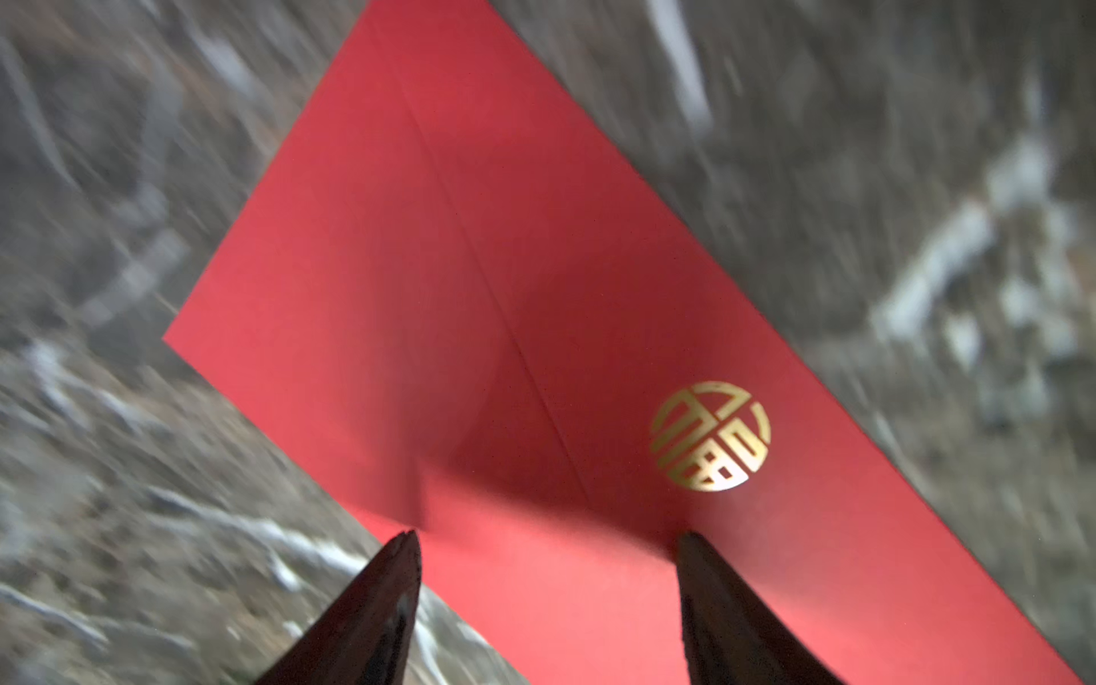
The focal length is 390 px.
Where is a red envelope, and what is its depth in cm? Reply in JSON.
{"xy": [533, 296], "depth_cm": 8.4}
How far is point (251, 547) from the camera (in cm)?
11.7
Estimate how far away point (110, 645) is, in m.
0.142
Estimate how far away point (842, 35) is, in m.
0.065
